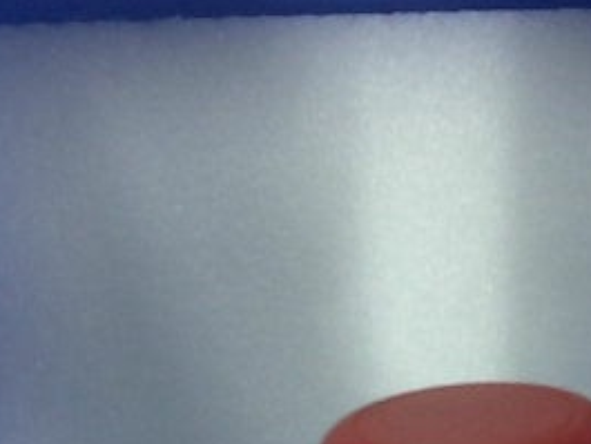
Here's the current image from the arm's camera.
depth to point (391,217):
18.7cm
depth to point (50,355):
19.6cm
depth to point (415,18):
18.1cm
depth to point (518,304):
18.7cm
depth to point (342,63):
18.3cm
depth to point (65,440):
19.8cm
